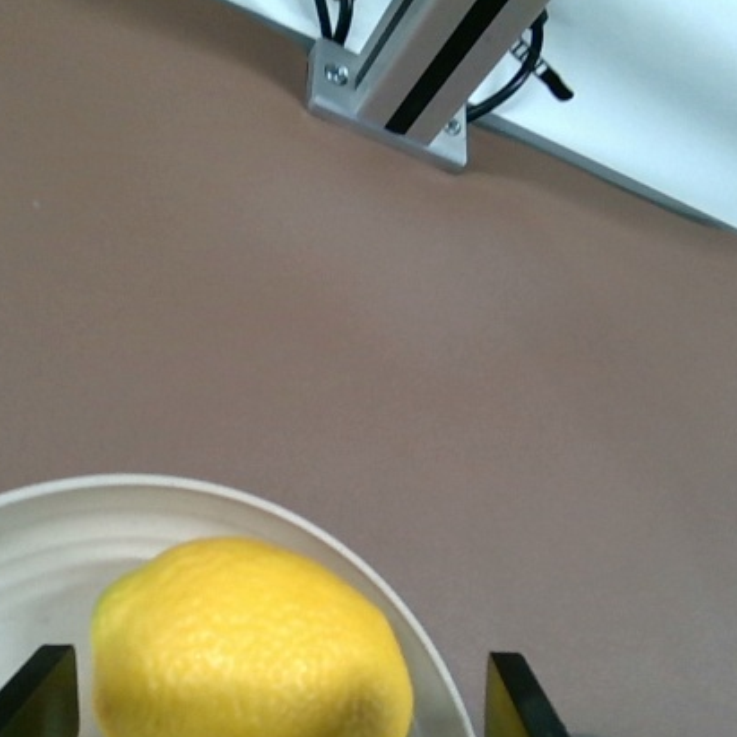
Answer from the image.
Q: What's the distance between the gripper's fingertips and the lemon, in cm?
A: 2.4 cm.
